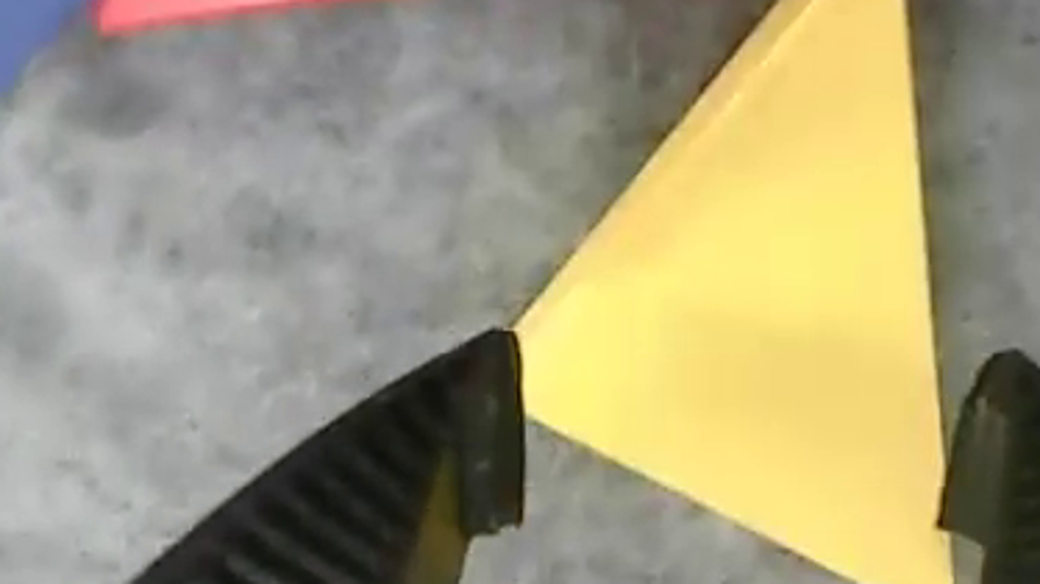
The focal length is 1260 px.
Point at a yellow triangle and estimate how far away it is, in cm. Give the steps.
Location: (732, 340)
Edge pixels: (532, 306), (923, 274)
Span in pixels = √((923 − 532)² + (306 − 274)²) = 392 px
True span ≈ 4.1 cm
Depth = focal length × true span / span in pixels = 1260 × 4.1 / 392 = 13.2 cm
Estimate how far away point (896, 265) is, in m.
0.128
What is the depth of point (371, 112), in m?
0.134
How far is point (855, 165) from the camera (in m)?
0.122
